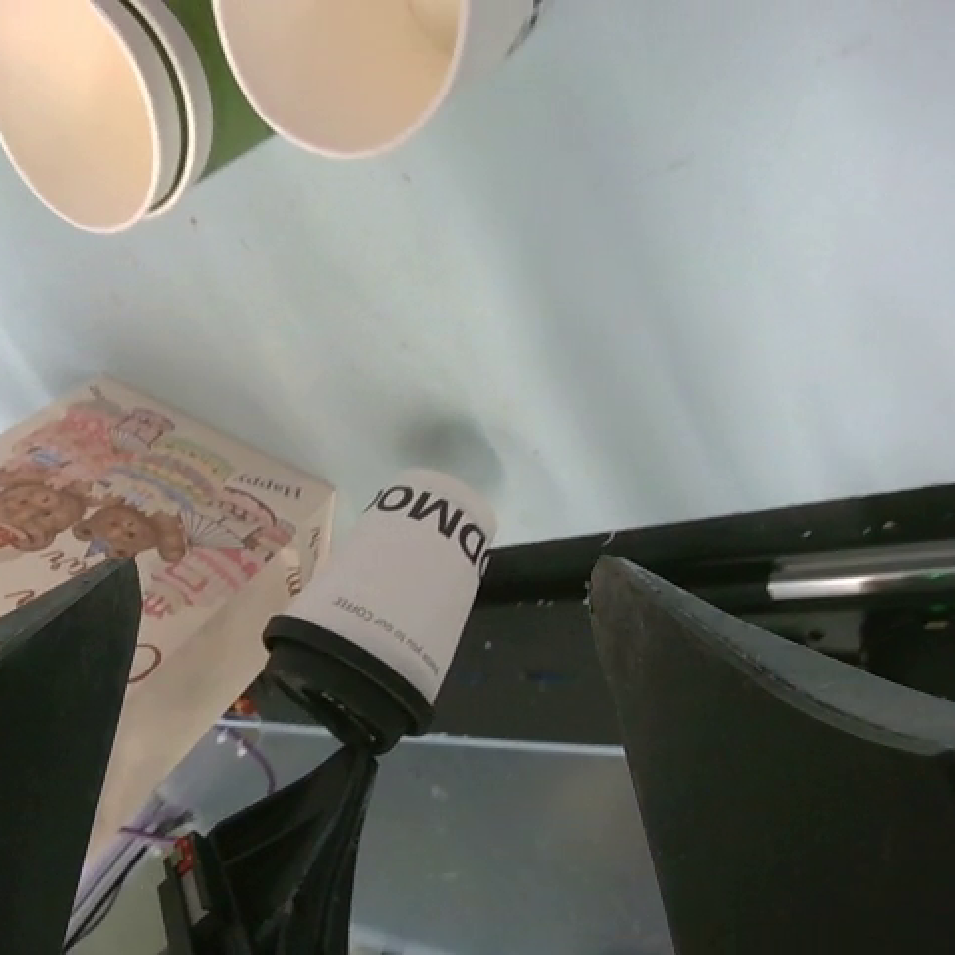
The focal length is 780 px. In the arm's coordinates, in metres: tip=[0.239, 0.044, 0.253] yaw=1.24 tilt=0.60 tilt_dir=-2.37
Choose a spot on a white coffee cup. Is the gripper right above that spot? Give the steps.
White coffee cup: at (345, 74)
Spot straight below the gripper: (674, 225)
Error right in the image ≈ -0.106 m
Error up in the image ≈ 0.058 m
Image right, in the arm's axes = (cos(yaw), sin(yaw)) = (cos(1.24), sin(1.24)) = (0.325, 0.946)
Image up, in the arm's axes = (-sin(yaw), cos(yaw)) = (-0.946, 0.325)
Move = error right × image right + error up × image up = -0.106 × (0.325, 0.946) + 0.058 × (-0.946, 0.325) = (-0.089, -0.081) m
New position = tip + move = (0.239, 0.044) + (-0.089, -0.081) = (0.150, -0.037) m
Distance to move = √((-0.089)² + (-0.081)²) = 0.120 m
Lined up (within 0.02 m)? 0.120 ≥ 0.02, so no
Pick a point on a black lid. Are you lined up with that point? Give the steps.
Black lid: at (353, 695)
Spot straight below the gripper: (674, 225)
Error right in the image ≈ -0.061 m
Error up in the image ≈ -0.169 m
Image right, in the arm's axes = (cos(yaw), sin(yaw)) = (cos(1.24), sin(1.24)) = (0.325, 0.946)
Image up, in the arm's axes = (-sin(yaw), cos(yaw)) = (-0.946, 0.325)
Move = error right × image right + error up × image up = -0.061 × (0.325, 0.946) + (-0.169) × (-0.946, 0.325) = (0.140, -0.113) m
New position = tip + move = (0.239, 0.044) + (0.140, -0.113) = (0.379, -0.069) m
Distance to move = √(0.140² + (-0.113)²) = 0.180 m
Lined up (within 0.02 m)? 0.180 ≥ 0.02, so no
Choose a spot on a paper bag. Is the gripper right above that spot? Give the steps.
Paper bag: at (106, 476)
Spot straight below the gripper: (674, 225)
Error right in the image ≈ -0.287 m
Error up in the image ≈ -0.180 m
Image right, in the arm's axes = (cos(yaw), sin(yaw)) = (cos(1.24), sin(1.24)) = (0.325, 0.946)
Image up, in the arm's axes = (-sin(yaw), cos(yaw)) = (-0.946, 0.325)
Move = error right × image right + error up × image up = -0.287 × (0.325, 0.946) + (-0.180) × (-0.946, 0.325) = (0.077, -0.330) m
New position = tip + move = (0.239, 0.044) + (0.077, -0.330) = (0.316, -0.286) m
Distance to move = √(0.077² + (-0.330)²) = 0.339 m
Lined up (within 0.02 m)? 0.339 ≥ 0.02, so no
